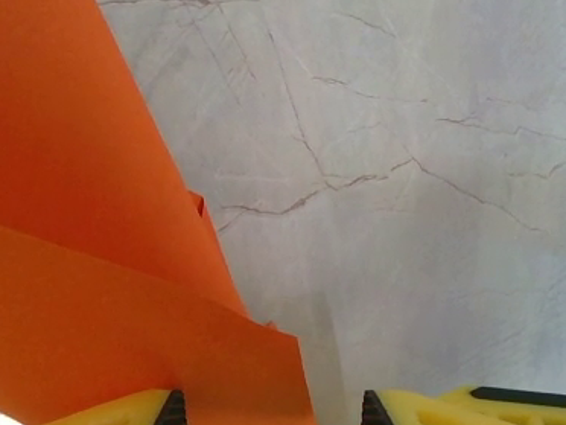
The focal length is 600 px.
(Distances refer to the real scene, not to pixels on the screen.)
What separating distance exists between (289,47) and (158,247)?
57mm

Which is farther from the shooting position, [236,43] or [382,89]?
[382,89]

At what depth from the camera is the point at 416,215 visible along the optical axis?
18.3cm

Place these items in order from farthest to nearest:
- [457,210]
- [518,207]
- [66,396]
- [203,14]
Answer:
[518,207] > [457,210] > [203,14] > [66,396]

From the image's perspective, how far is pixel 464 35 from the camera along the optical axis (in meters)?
0.18

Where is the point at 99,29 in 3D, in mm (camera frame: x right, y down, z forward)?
(-32, -32, 103)

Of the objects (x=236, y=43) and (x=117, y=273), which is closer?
(x=117, y=273)

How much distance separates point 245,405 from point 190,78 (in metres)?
0.07

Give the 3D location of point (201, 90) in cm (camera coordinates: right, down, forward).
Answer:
(-1.7, -2.6, 12.5)

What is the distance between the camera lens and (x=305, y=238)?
0.502 ft

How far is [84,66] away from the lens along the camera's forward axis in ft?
0.33

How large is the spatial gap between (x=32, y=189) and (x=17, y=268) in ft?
0.05

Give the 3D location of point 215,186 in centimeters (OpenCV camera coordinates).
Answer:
(-1.5, -0.6, 13.2)

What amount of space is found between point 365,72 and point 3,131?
0.10 m

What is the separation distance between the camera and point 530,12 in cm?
20.8

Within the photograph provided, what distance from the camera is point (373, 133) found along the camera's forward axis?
16.3 cm

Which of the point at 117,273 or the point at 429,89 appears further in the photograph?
the point at 429,89

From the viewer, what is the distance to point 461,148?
194 millimetres

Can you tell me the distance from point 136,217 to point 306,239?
0.176 ft

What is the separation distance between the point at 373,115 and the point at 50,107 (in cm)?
9.0

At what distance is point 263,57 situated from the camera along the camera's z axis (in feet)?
0.44

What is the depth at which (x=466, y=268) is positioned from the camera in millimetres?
208

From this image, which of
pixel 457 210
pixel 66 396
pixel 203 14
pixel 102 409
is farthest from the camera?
pixel 457 210
